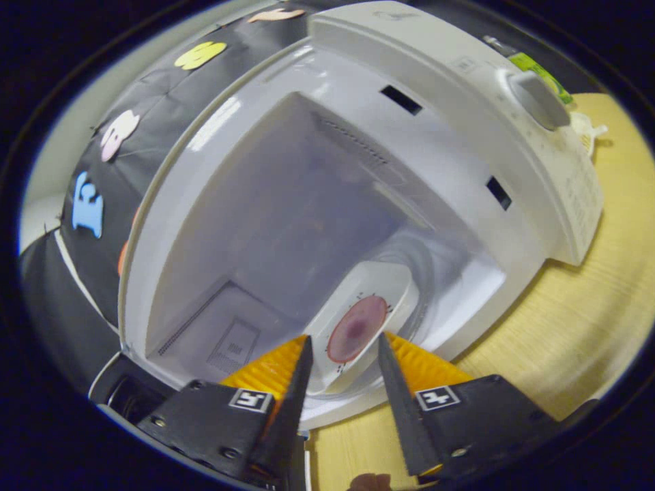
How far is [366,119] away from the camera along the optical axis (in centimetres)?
8.5

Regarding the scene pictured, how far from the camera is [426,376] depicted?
3.07 inches

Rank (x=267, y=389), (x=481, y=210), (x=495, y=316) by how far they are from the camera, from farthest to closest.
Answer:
(x=495, y=316) → (x=481, y=210) → (x=267, y=389)

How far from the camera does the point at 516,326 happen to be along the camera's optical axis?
0.113 meters

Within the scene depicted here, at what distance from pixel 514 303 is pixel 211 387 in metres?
0.217

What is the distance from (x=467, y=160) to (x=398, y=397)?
132 mm

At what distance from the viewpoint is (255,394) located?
0.205 feet

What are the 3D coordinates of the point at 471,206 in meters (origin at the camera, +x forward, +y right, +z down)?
(0.094, 0.075, -0.023)

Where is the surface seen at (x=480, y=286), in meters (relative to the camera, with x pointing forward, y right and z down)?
(0.124, 0.108, 0.033)

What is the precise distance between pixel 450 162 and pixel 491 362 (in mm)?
168

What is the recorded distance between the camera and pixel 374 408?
0.508 feet

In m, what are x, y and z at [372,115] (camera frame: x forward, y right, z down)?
(0.084, 0.020, -0.069)

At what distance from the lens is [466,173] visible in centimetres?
8.9

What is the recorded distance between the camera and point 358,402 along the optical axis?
0.145 meters

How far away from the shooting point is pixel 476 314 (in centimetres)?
11.6

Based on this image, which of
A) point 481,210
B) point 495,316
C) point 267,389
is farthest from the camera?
point 495,316

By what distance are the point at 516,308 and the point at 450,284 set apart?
2.76 inches

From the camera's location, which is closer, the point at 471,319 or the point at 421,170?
the point at 421,170

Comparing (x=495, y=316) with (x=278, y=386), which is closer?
(x=278, y=386)

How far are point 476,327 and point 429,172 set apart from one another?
0.125m

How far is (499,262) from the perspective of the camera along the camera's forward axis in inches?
4.09

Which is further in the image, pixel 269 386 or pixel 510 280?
pixel 510 280
